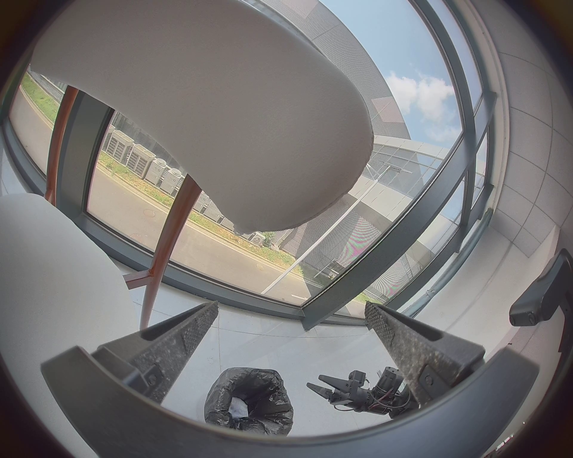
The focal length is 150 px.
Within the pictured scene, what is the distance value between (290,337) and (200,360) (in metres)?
0.591

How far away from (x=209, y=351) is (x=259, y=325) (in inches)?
13.34

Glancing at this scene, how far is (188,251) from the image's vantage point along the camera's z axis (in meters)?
0.619

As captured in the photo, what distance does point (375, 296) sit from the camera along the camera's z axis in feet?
5.131

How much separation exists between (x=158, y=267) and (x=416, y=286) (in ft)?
8.351

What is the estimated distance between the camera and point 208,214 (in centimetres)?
57.5

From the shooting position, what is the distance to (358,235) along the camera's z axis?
89.6cm

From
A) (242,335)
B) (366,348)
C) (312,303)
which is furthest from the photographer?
(366,348)

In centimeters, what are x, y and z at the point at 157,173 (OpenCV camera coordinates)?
(-45.8, -20.0, 43.2)

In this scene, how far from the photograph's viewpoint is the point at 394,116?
0.588m

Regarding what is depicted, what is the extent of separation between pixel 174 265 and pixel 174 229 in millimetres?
578

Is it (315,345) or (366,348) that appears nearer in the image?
(315,345)

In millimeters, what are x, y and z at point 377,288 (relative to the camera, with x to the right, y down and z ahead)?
(989, 645, 1472)

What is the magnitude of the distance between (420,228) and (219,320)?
123.2cm

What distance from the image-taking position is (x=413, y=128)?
0.644 m

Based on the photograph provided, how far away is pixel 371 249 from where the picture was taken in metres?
0.955

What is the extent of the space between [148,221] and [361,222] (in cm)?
105.5

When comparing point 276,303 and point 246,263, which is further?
point 276,303

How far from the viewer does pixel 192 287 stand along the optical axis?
615 mm

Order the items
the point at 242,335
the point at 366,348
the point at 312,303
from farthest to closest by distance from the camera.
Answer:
1. the point at 366,348
2. the point at 312,303
3. the point at 242,335

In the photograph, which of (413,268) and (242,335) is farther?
(413,268)

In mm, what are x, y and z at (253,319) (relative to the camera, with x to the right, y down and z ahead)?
(-183, 510, 789)

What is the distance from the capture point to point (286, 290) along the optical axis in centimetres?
96.0
